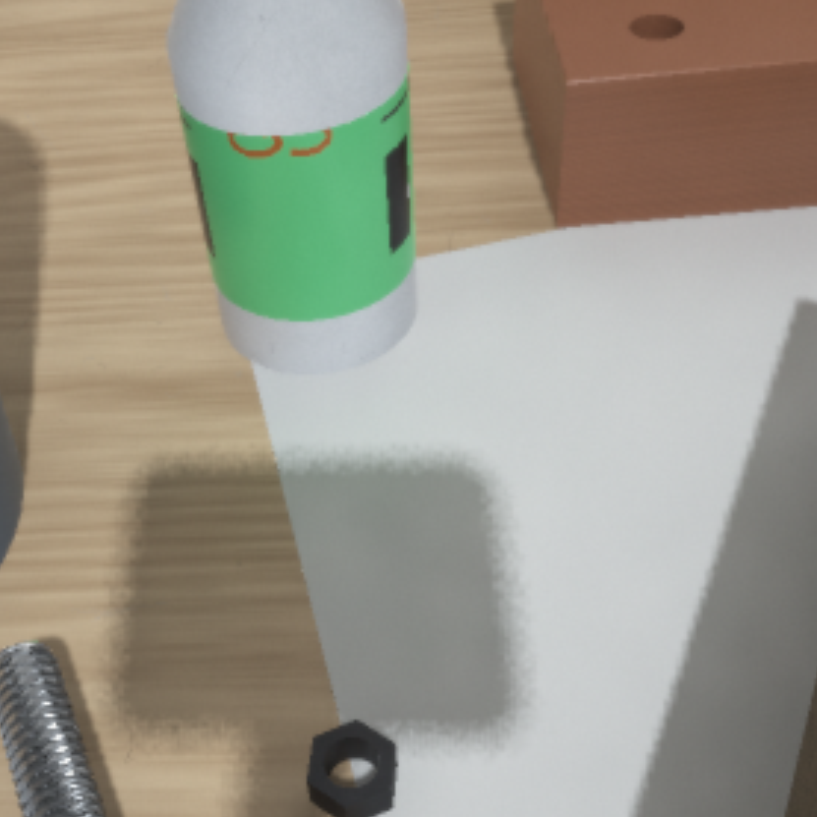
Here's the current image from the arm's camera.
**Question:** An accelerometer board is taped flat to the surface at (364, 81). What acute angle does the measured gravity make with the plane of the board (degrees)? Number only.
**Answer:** 1

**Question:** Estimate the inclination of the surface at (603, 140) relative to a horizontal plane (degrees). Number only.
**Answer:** 90

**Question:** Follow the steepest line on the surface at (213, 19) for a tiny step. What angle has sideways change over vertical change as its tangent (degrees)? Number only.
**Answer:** 26

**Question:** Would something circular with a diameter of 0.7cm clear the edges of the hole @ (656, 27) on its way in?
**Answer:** Yep.

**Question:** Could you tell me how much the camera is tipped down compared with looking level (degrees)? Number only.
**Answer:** 45

